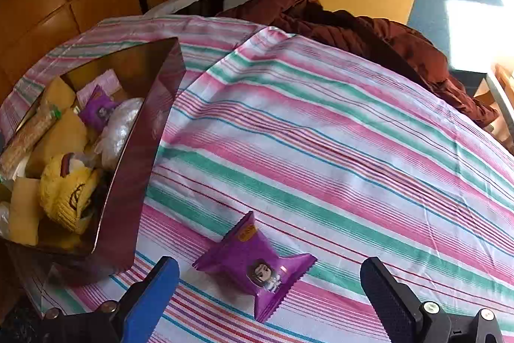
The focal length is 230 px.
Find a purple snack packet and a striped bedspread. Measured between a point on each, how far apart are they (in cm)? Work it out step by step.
Purple snack packet: pixel (244, 255), depth: about 13.7 cm
Striped bedspread: pixel (349, 164), depth: about 21.1 cm
Difference across the image: about 11.4 cm
Depth difference = 21.1 - 13.7 = 7.4 cm
Total distance = sqrt(difference across the image^2 + depth difference^2) = sqrt(11.4^2 + 7.4^2) = 13.6 cm
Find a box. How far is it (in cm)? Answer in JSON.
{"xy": [151, 69], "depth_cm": 26.5}
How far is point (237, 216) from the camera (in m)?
0.179
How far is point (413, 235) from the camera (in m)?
0.182
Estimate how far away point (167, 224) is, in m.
0.171
